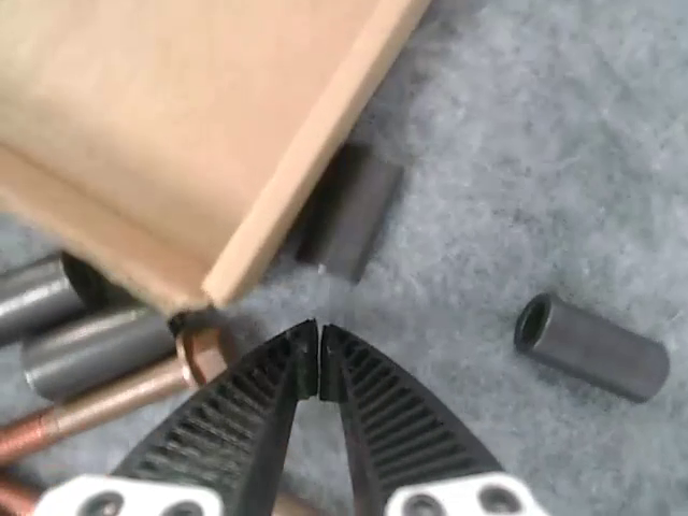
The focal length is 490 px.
Question: Based on this photo, what's the distance between pixel column 142, row 118 and pixel column 453, row 258?
a) 97mm
b) 191mm
Answer: a)

Question: From where the camera stands, is pixel column 258, row 498 or pixel column 142, row 118 closer?
a) pixel column 258, row 498
b) pixel column 142, row 118
Answer: a)

Question: Distance of pixel column 79, row 125 from the lens?
a) 258mm
b) 141mm
Answer: b)

Question: What distance is there between pixel column 79, row 125 and pixel column 258, row 498?
a) 212mm
b) 114mm
Answer: b)

Question: What is the distance between the camera and pixel column 453, row 258?
a) 135mm
b) 73mm
Answer: a)

Question: Depth reading at pixel column 159, row 144?
a) 93mm
b) 140mm
Answer: b)

Question: Depth estimate for pixel column 399, row 155, please.
a) 72mm
b) 486mm
c) 257mm
d) 136mm
Answer: d)

Question: Pixel column 134, row 40 to pixel column 159, row 144, how far?
a) 31mm
b) 54mm
Answer: a)

